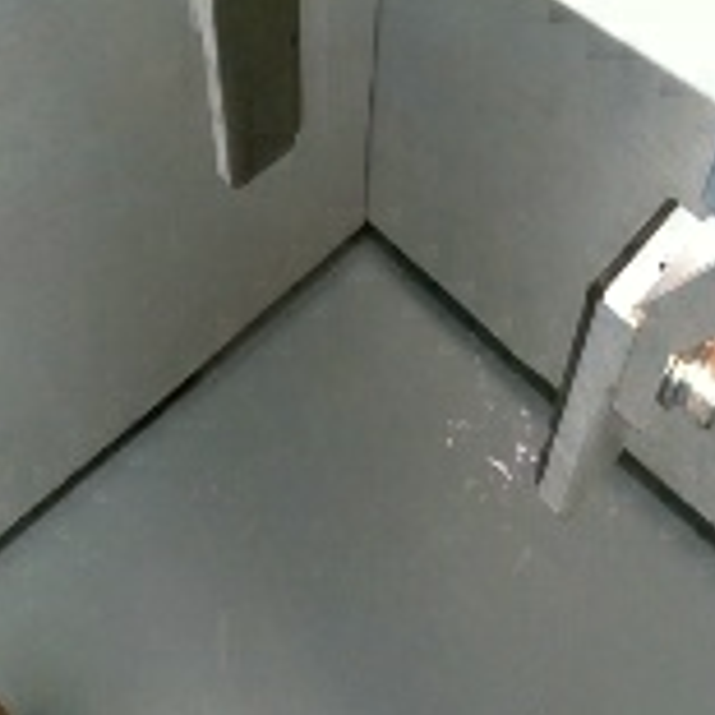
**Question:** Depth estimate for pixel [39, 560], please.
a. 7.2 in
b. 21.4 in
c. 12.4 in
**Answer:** c. 12.4 in

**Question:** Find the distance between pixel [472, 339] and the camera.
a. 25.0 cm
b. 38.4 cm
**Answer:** b. 38.4 cm

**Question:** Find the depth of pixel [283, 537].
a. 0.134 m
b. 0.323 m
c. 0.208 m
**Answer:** b. 0.323 m

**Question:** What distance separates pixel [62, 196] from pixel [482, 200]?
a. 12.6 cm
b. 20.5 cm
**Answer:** b. 20.5 cm

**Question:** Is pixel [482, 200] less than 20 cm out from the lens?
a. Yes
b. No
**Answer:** b. No

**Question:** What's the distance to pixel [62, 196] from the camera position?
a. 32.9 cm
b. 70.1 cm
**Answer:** a. 32.9 cm

